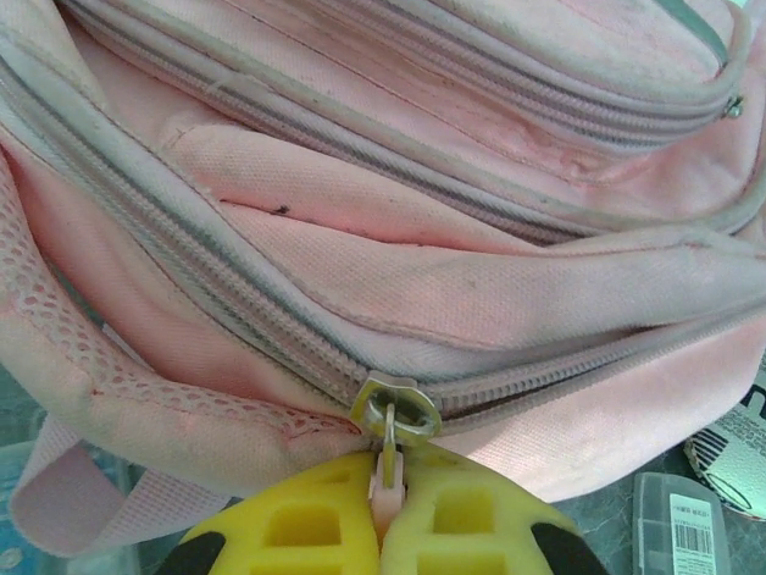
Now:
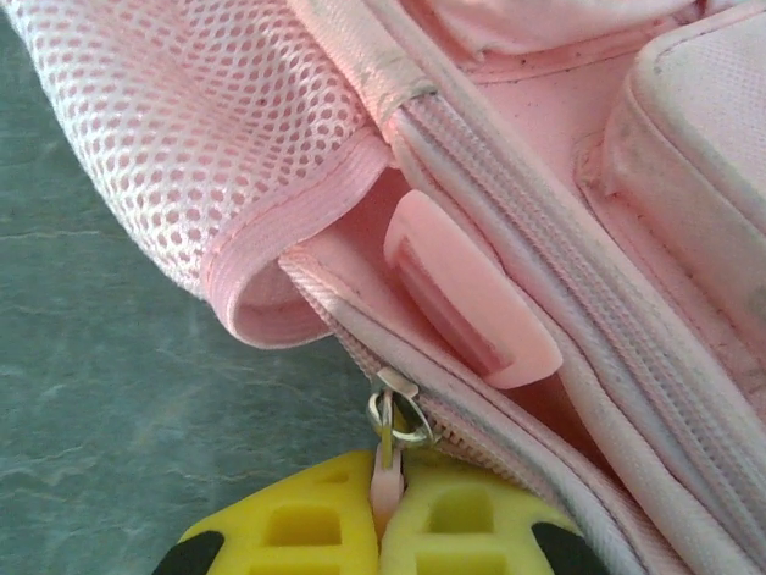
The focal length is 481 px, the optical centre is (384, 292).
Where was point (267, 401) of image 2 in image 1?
out of view
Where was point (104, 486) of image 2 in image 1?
out of view
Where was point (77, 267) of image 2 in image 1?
out of view
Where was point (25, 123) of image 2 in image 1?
out of view
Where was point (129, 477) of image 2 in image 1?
out of view
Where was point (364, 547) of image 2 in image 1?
on the gripper
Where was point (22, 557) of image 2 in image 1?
out of view
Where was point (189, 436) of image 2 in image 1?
out of view
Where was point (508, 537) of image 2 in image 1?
on the gripper
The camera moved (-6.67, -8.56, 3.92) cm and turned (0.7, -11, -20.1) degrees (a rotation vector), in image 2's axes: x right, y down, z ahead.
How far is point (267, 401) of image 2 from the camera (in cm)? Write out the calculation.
Match in image 1: out of view, so can't triangulate
Estimated depth ≈ 15.6 cm
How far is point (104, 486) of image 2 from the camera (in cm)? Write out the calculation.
Match in image 1: out of view, so can't triangulate
Estimated depth ≈ 13.9 cm
